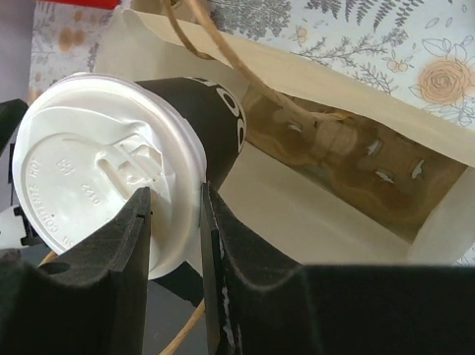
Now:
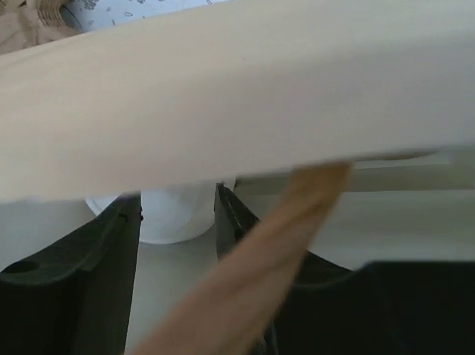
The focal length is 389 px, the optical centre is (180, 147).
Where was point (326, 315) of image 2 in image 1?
on the gripper
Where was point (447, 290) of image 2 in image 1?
on the gripper
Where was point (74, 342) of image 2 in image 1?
on the gripper
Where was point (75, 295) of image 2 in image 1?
on the gripper
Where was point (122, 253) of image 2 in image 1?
on the gripper
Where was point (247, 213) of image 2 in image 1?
on the gripper
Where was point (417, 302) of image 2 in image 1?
on the gripper
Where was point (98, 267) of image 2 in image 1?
on the gripper
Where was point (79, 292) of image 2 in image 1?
on the gripper
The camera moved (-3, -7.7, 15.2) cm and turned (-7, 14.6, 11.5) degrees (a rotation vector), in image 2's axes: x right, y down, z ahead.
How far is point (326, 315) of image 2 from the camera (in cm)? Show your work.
In image 1: it moves with the camera, so can't triangulate
Estimated depth ~ 4.5 cm
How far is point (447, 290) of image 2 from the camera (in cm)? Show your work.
In image 1: it moves with the camera, so can't triangulate
Estimated depth ~ 3.2 cm
